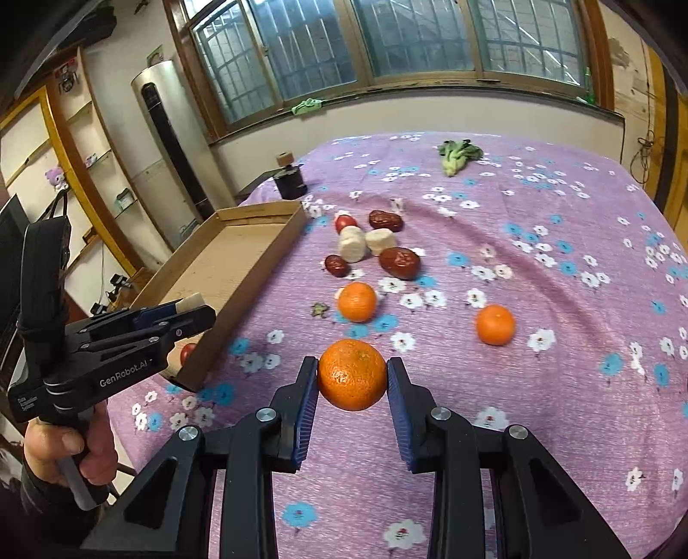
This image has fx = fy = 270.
Query: Find the depth of the orange at column 353, row 374.
Result: 10.7 centimetres
Query: What's the depth of the leafy green vegetable at column 458, row 154 in this frame?
Result: 41.8 centimetres
Query: Calculate the distance from the tomato at column 346, row 222 to the point at column 557, row 240.
Result: 27.2 centimetres
Query: Would the point at column 124, row 289 be farther from the viewpoint than the tomato at column 346, row 222? (yes/no)
Result: Yes
Query: Which is nearer to us in this shot, the point at column 520, row 466 or the point at column 455, row 262?
Result: The point at column 520, row 466
